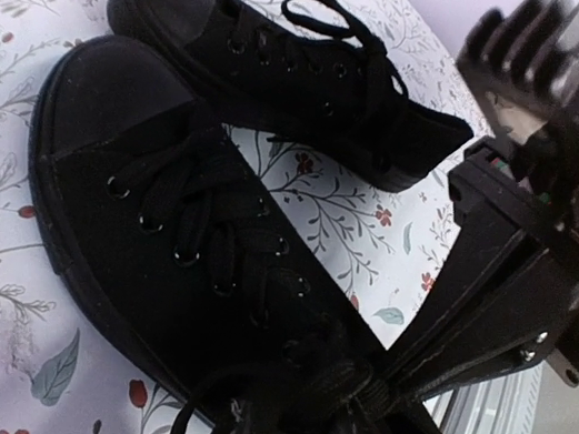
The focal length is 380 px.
Toward which side of the image, left or right, must the floral cloth located at (x=49, y=412) move to be horizontally centred?
right
In the wrist camera image, does the shoe located at (x=323, y=93) need to be moved right or left to be at the floral cloth located at (x=49, y=412)?
left
If the shoe located at (x=323, y=93) were pushed to the floral cloth located at (x=49, y=412), would it move closer to the viewer or farther from the viewer?
closer
The direction from the floral cloth located at (x=49, y=412) to the shoe located at (x=323, y=93) in the image: down or up?
up
